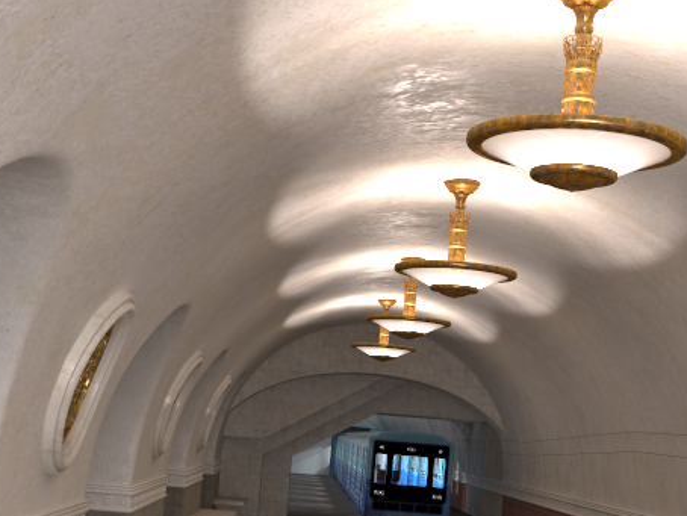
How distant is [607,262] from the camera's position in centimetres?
1227

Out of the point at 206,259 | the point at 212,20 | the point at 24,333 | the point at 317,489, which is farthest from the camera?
the point at 317,489

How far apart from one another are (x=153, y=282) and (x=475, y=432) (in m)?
22.5

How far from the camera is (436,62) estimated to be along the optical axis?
7.53 meters

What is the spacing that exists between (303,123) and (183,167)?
1.02 meters

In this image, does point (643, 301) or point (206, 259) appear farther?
point (643, 301)

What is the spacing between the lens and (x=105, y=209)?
6543 millimetres

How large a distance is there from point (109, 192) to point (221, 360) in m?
11.6

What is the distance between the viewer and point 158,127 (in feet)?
20.3

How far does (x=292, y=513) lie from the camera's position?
30479mm

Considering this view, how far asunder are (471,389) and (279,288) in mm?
10531

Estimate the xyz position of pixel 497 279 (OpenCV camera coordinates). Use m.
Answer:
(1.24, 0.18, 10.87)

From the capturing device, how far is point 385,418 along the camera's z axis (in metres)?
57.1

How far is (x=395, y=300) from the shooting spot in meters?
20.6

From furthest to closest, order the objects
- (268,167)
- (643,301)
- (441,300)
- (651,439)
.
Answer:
(441,300) → (651,439) → (643,301) → (268,167)

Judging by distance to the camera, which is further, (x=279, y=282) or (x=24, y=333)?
(x=279, y=282)

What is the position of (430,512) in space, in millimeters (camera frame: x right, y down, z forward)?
(2167, 6319, 32986)

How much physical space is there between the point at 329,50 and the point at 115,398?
660 centimetres

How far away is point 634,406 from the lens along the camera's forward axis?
15.1m

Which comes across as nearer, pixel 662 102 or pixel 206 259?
pixel 662 102

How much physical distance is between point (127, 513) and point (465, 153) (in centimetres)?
497

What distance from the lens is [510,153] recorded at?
6182 millimetres

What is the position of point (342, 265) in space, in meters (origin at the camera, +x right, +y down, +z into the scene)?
(-0.01, 0.10, 15.92)
